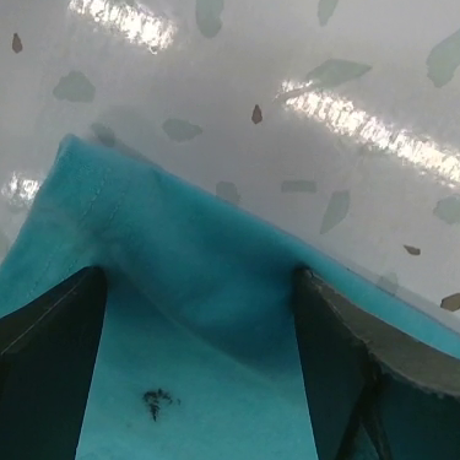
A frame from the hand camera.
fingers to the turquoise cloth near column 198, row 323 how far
approximately 1.6 centimetres

